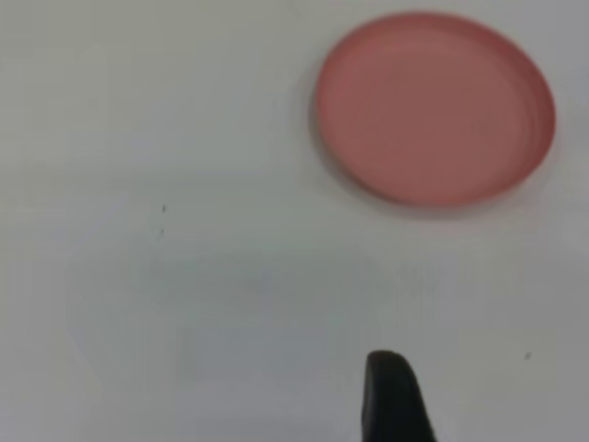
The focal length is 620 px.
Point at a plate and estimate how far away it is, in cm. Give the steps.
Location: (436, 107)
Edge pixels: (315, 100), (556, 120)
Apparent size = √((556 - 315)² + (120 - 100)²) = 242 px
Actual size ≈ 20.4 cm
Distance = focal length × actual size / apparent size = 620 × 20.4 / 242 = 52.3 cm
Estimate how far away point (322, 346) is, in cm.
46.0
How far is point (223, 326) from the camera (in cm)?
46.5
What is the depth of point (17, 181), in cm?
51.2
